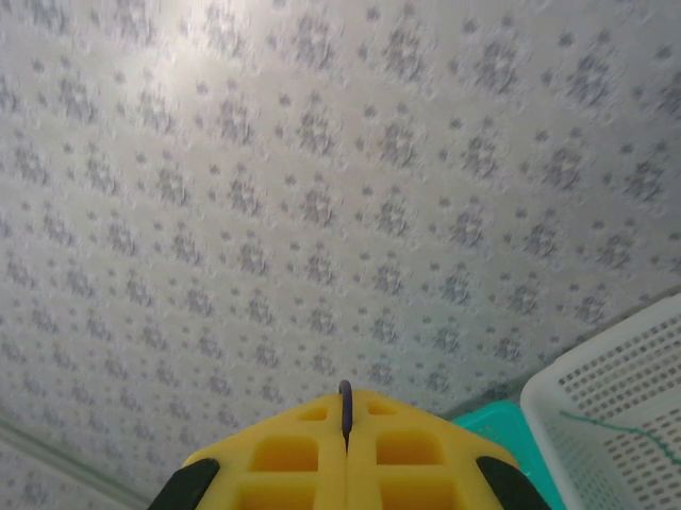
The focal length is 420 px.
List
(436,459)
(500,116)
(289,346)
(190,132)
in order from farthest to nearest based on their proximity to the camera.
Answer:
(289,346), (190,132), (500,116), (436,459)

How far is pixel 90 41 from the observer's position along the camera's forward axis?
1.336 ft

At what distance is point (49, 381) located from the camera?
2.338 ft

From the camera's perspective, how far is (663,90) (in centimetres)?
38.1

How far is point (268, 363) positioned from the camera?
0.63 m

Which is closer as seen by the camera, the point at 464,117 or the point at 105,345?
the point at 464,117

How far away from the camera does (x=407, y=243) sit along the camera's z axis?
49.6 cm

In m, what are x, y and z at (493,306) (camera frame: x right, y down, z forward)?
(0.195, 0.066, 0.534)

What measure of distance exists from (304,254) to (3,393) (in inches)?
25.98

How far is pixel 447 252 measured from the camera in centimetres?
49.7

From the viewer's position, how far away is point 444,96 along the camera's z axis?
15.84 inches

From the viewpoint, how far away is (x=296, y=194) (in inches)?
18.71

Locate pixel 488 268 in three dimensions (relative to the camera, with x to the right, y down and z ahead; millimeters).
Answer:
(178, 16, 504)

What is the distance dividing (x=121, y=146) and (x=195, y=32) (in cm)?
15.7

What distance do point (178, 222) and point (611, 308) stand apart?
552 mm

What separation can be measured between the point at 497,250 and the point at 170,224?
0.40m

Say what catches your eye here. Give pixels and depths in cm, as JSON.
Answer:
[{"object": "patterned wall", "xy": [319, 213], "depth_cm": 48.5}]

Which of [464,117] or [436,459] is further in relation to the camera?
[464,117]
